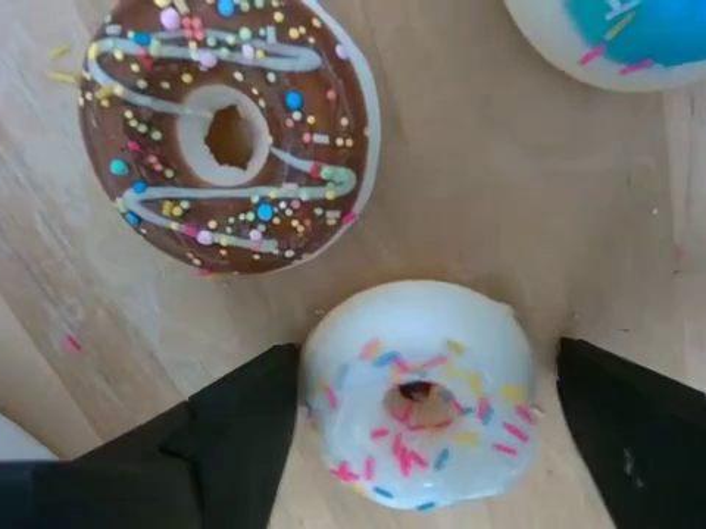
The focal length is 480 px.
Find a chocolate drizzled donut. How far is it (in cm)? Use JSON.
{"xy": [225, 132], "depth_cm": 8.2}
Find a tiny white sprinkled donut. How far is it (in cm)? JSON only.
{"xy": [418, 397], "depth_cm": 9.9}
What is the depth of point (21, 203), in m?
0.098
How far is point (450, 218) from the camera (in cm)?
10.0
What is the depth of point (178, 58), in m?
0.068
